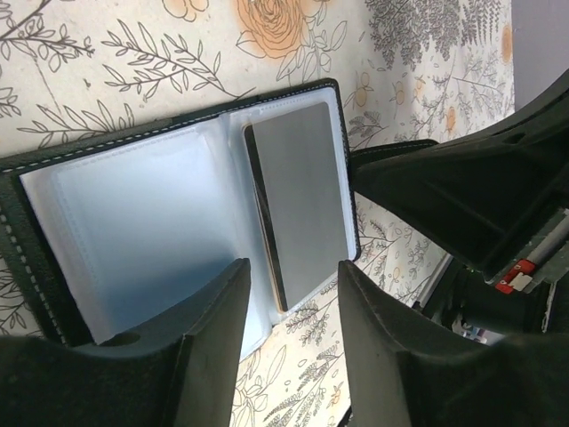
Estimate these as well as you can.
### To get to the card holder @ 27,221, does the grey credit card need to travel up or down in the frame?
down

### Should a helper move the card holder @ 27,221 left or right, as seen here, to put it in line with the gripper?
right

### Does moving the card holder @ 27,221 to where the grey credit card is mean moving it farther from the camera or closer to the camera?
farther

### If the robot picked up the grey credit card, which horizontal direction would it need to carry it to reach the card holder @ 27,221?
left

